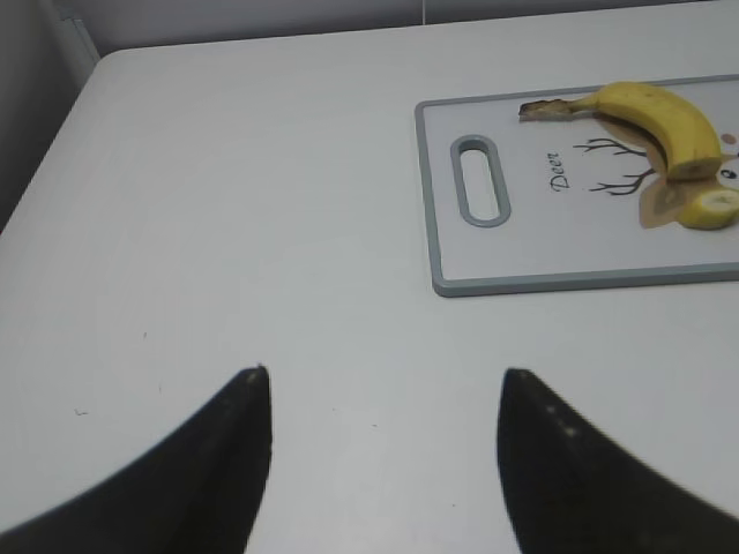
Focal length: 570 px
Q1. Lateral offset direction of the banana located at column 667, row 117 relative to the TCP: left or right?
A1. Right

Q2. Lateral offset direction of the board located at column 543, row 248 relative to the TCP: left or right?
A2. Right

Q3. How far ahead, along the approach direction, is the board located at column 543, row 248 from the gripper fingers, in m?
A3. ~0.298 m

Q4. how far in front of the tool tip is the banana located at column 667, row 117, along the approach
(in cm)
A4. ~37.0 cm

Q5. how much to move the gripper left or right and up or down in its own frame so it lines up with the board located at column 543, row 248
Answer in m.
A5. 0.123 m to the right and 0.068 m down

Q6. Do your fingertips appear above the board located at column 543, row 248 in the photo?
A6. No

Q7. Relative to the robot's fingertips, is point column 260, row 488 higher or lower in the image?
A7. Lower

